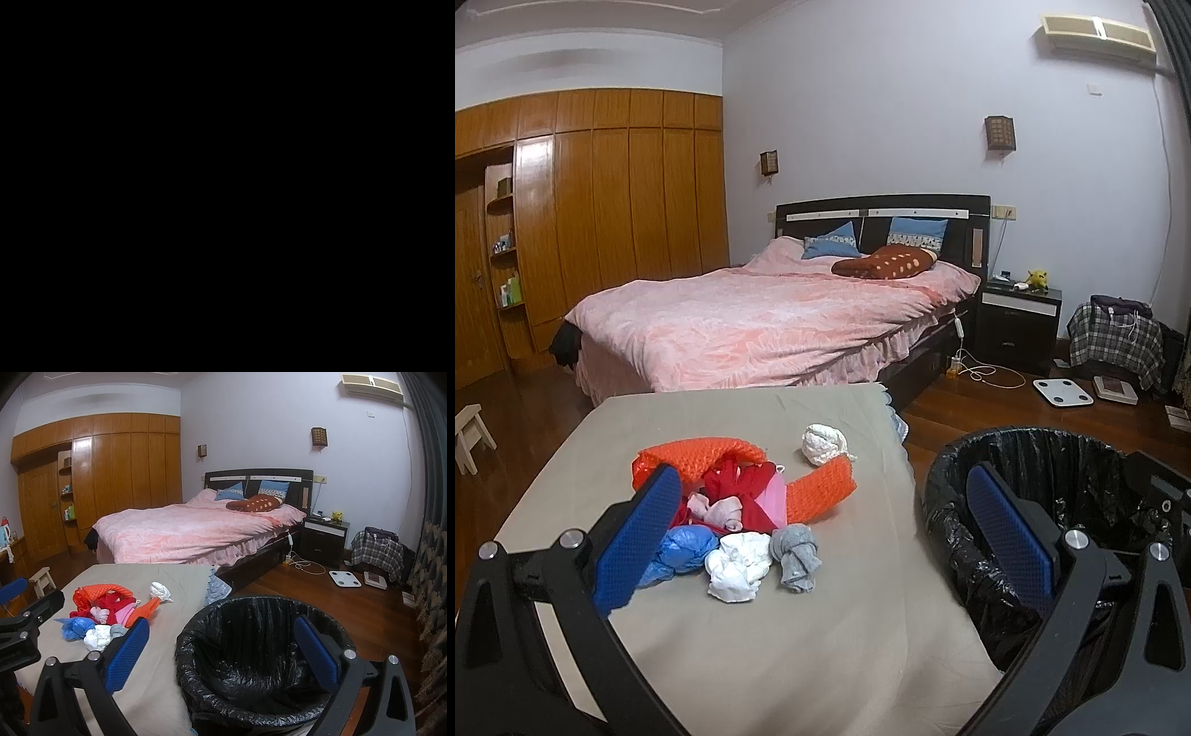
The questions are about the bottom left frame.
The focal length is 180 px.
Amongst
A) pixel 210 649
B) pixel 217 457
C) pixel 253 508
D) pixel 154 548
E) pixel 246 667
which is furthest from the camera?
pixel 217 457

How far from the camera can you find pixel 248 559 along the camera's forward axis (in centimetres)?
134.6

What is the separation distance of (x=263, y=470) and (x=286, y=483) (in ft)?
1.530

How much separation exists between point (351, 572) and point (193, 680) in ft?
6.395

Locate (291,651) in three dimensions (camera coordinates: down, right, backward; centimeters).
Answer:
(24.1, 17.1, -37.8)

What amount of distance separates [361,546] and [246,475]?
1886 millimetres

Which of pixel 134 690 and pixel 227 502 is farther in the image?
pixel 227 502

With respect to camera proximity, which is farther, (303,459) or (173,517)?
(303,459)

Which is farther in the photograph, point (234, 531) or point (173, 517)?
point (173, 517)

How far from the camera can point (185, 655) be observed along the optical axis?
0.258 metres

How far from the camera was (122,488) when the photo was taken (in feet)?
9.327

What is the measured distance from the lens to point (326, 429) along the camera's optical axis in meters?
1.525

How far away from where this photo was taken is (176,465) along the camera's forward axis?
11.663 ft

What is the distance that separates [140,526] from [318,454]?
2111mm

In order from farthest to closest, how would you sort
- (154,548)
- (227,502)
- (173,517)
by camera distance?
(227,502), (173,517), (154,548)

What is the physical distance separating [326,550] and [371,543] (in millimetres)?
531

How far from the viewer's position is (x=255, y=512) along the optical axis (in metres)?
1.729

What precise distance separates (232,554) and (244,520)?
0.339 metres

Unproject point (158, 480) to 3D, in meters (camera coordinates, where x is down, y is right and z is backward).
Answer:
(-1.554, -1.356, -3.355)

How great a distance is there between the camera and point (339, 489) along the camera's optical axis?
5.585ft

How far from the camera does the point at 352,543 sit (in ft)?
5.329

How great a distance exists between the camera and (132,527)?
113.0 cm

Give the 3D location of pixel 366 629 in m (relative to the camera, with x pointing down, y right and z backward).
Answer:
(0.491, 0.973, -0.839)
